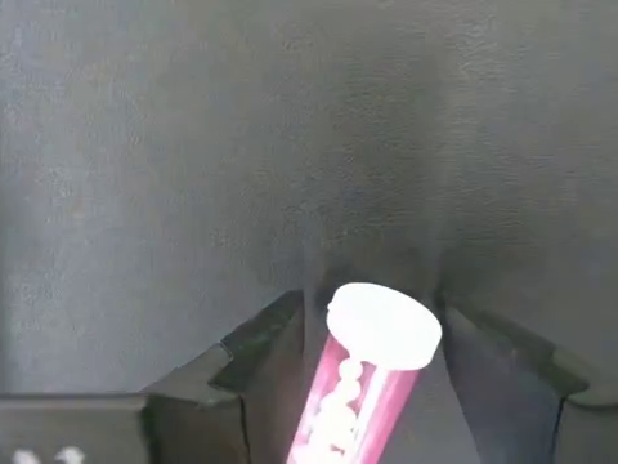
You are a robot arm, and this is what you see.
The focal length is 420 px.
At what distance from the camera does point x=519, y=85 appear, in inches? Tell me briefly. The depth at point x=519, y=85 is 3.7 inches.
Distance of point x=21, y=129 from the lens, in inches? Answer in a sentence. Seen from the camera, point x=21, y=129 lies at a depth of 4.2 inches.
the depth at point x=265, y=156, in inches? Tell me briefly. The camera's distance to point x=265, y=156 comes out to 4.0 inches.
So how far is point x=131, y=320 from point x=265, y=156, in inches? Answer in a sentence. Point x=265, y=156 lies at a distance from point x=131, y=320 of about 2.4 inches.
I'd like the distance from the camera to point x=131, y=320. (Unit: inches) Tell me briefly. The camera's distance to point x=131, y=320 comes out to 4.7 inches.
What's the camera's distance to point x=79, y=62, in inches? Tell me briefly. Point x=79, y=62 is at a depth of 4.0 inches.
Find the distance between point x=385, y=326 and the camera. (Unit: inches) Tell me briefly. Measured from the camera, point x=385, y=326 is 3.8 inches away.
